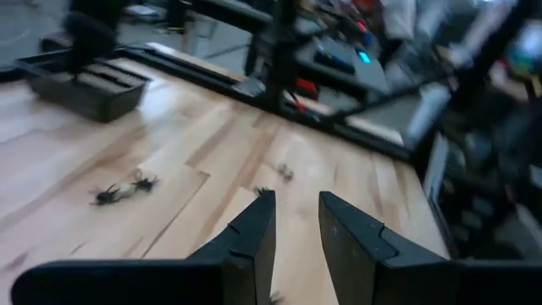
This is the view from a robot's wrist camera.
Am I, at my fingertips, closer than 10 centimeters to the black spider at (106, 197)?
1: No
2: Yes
1
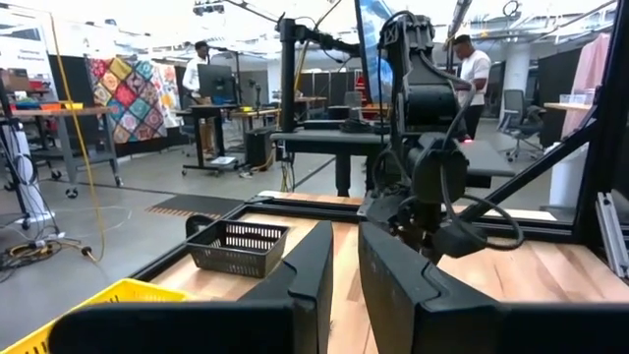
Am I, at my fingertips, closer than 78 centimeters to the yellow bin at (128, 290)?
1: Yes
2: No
1
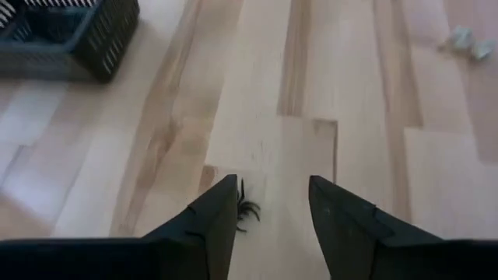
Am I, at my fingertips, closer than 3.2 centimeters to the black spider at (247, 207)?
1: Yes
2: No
2
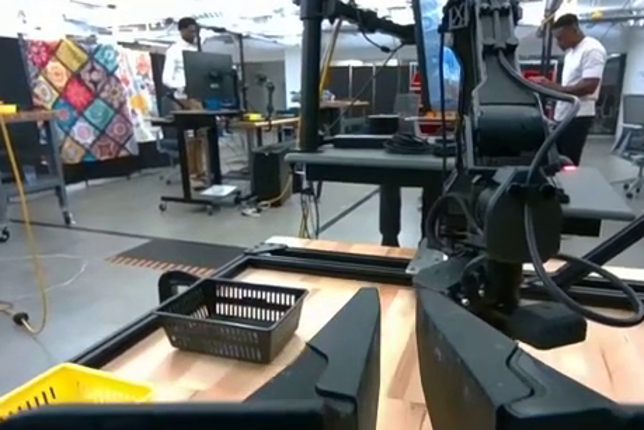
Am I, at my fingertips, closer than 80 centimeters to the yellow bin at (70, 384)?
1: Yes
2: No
1
